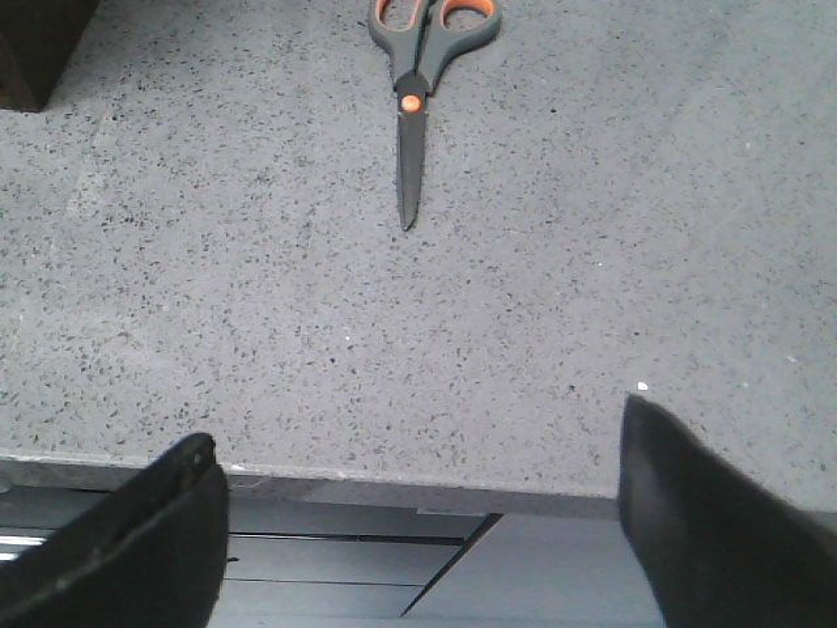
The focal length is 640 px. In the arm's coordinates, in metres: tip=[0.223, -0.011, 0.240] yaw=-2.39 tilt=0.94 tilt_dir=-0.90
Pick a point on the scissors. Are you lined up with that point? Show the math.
Scissors: at (421, 79)
Going straight down, the gripper lands at: (393, 596)
Offset right in the image ≈ 0.014 m
Offset up in the image ≈ 0.262 m
Image right, in the arm's axes = (cos(yaw), sin(yaw)) = (cos(-2.39), sin(-2.39)) = (-0.731, -0.683)
Image up, in the arm's axes = (-sin(yaw), cos(yaw)) = (0.683, -0.731)
Move = offset right × image right + offset up × image up = 0.014 × (-0.731, -0.683) + 0.262 × (0.683, -0.731) = (0.169, -0.201) m
Goal = tip + move = (0.223, -0.011) + (0.169, -0.201) = (0.392, -0.212) m
Length of the move = √(0.169² + (-0.201)²) = 0.263 m
Lined up (within 0.02 m)? 0.263 ≥ 0.02, so no
